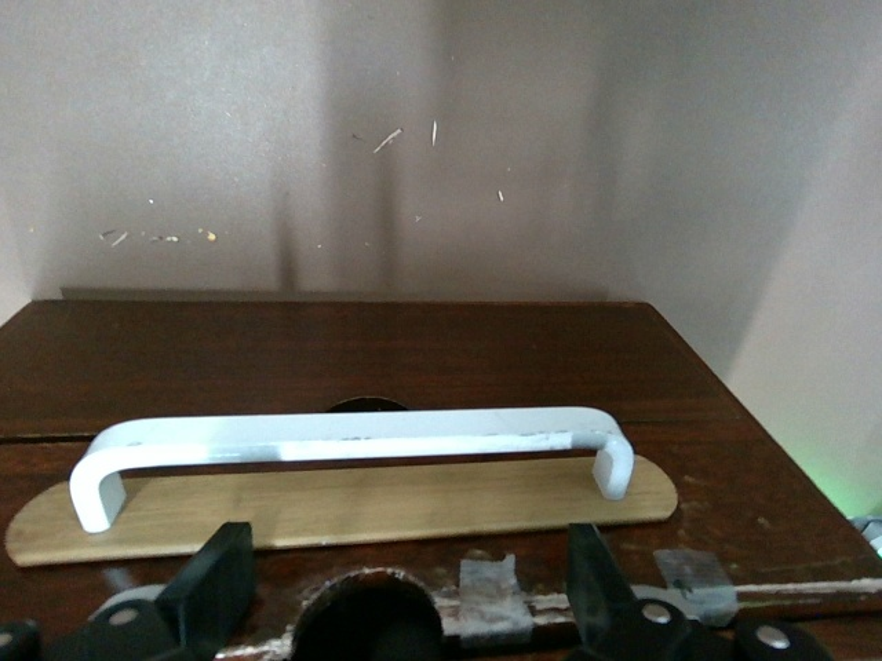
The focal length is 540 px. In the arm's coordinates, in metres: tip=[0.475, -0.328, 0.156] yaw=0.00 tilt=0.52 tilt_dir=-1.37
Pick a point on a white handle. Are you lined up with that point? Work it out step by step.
White handle: at (308, 437)
Where the gripper would land: (411, 538)
Error right in the picture ≈ -0.027 m
Error up in the picture ≈ 0.036 m
Picture right, in the arm's axes = (cos(yaw), sin(yaw)) = (cos(0.00), sin(0.00)) = (1.000, 0.000)
Picture up, in the arm's axes = (-sin(yaw), cos(yaw)) = (0.000, 1.000)
Move = error right · picture right + error up · picture up = -0.027 · (1.000, 0.000) + 0.036 · (0.000, 1.000) = (-0.027, 0.036) m
Goal = tip + move = (0.475, -0.328) + (-0.027, 0.036) = (0.448, -0.292) m
Distance to move = √((-0.027)² + 0.036²) = 0.045 m
Lined up (within 0.02 m)? 0.045 ≥ 0.02, so no
